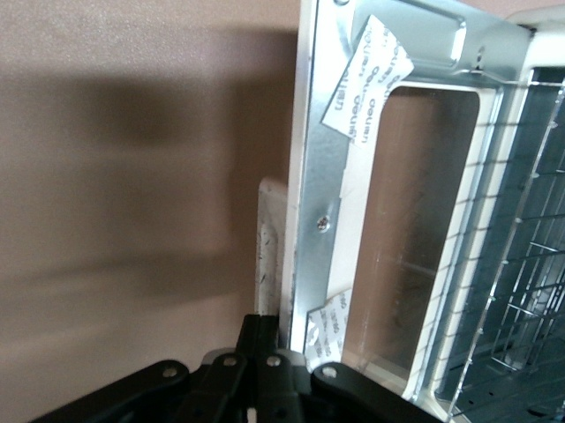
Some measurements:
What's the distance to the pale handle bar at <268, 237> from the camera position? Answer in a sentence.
The depth of the pale handle bar at <268, 237> is 0.145m.
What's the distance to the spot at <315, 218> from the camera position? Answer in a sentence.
The depth of the spot at <315, 218> is 0.127m.
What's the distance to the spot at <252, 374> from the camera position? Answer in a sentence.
The depth of the spot at <252, 374> is 0.114m.
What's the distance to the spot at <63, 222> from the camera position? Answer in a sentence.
The depth of the spot at <63, 222> is 0.169m.
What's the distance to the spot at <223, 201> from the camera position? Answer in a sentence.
The depth of the spot at <223, 201> is 0.197m.
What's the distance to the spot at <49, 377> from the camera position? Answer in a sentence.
The depth of the spot at <49, 377> is 0.196m.
